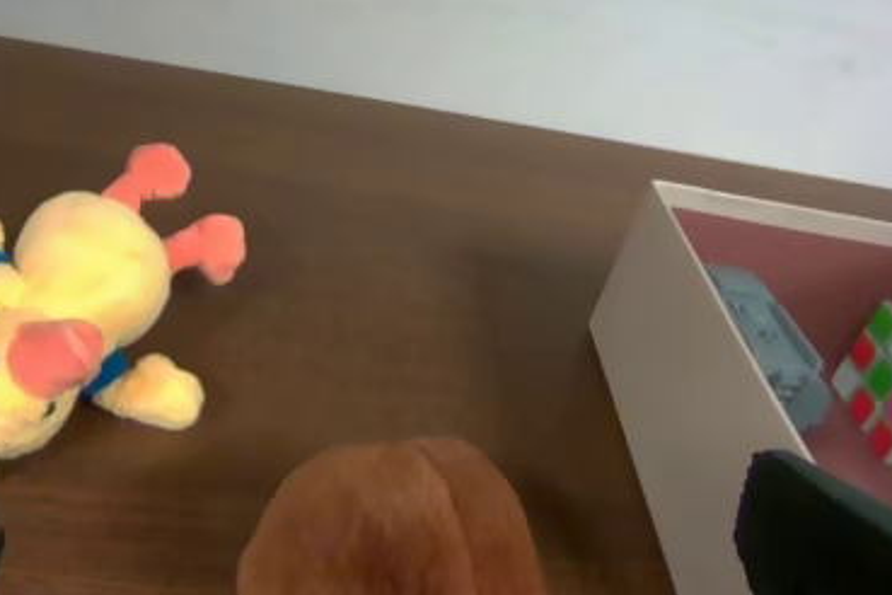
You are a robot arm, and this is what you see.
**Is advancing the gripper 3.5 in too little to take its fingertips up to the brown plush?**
no

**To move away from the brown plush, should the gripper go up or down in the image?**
up

